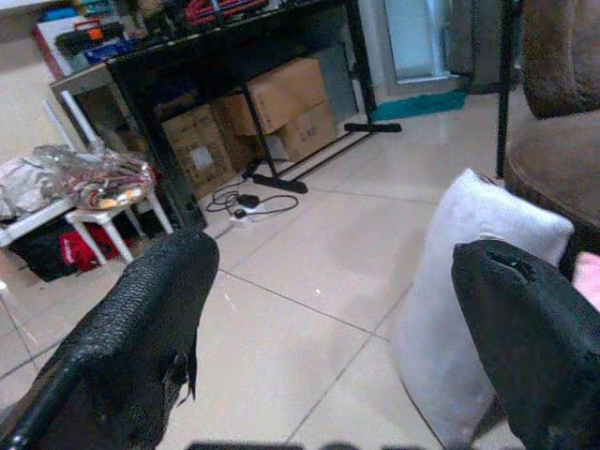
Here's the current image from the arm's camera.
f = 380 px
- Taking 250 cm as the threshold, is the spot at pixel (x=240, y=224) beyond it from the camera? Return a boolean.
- false
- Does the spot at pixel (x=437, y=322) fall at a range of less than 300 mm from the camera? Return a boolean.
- false
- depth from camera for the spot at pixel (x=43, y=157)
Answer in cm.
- Close to 139.1 cm.
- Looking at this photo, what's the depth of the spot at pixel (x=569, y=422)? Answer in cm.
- The camera is 6.6 cm from the spot at pixel (x=569, y=422).
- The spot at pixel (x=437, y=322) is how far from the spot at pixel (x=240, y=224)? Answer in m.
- Close to 0.969 m.
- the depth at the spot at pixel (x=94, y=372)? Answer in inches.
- I'd estimate 2.5 in.
